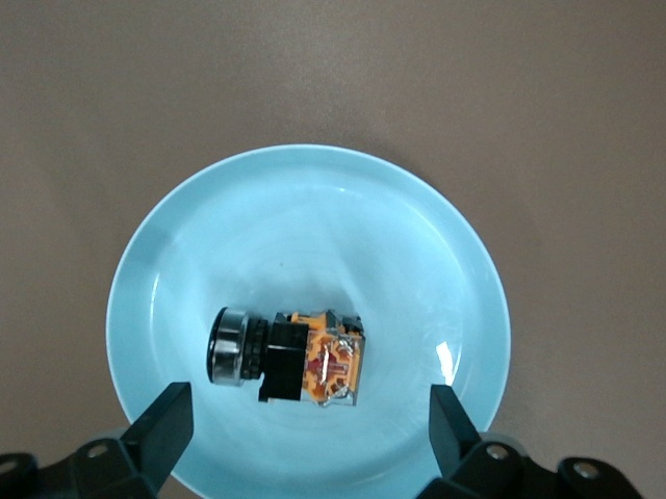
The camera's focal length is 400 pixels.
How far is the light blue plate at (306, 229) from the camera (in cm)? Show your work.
Actual size ≈ 18.4 cm
Edges: (107, 322), (508, 322)
Apparent size = 508 - 107 = 401 px
Distance from the camera = focal length × actual size / apparent size = 400 × 18.4 / 401 = 18.4 cm
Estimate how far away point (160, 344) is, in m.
0.203
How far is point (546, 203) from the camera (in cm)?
19.4
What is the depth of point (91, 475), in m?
0.094
